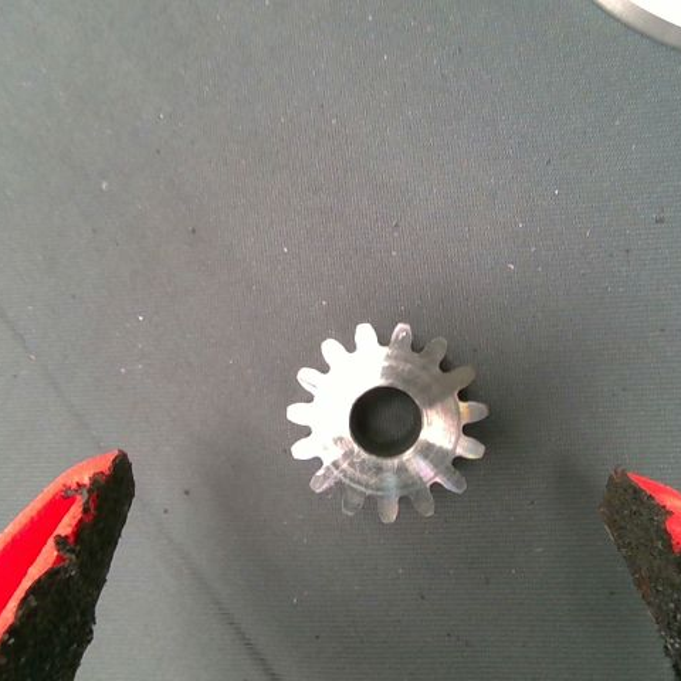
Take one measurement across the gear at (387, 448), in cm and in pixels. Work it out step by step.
True size ≈ 3.6 cm
Endpoints: (387, 346), (387, 522)
Apparent size = 522 - 346 = 176 px
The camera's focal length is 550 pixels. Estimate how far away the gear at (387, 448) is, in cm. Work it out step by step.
Depth = focal length * true size / apparent size = 550 * 3.6 / 176 = 11.2 cm
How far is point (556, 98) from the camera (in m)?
0.135
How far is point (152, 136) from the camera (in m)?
0.146
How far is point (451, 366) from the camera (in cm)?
13.5
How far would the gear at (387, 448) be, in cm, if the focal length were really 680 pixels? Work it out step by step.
Depth = focal length * true size / apparent size = 680 * 3.6 / 176 = 13.9 cm
